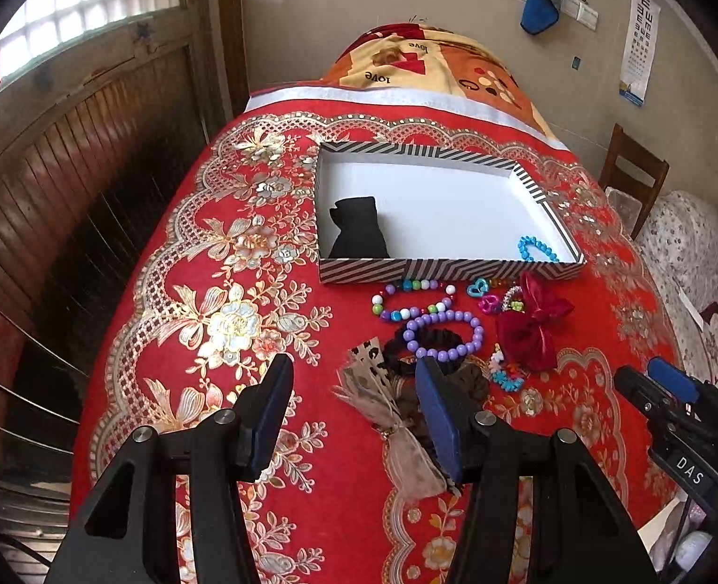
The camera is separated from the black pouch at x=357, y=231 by 26.2cm.
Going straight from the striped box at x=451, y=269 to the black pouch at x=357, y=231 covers 9.7cm.
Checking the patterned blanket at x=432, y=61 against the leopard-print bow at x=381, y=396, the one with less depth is the leopard-print bow.
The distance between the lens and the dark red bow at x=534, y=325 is 24.1cm.
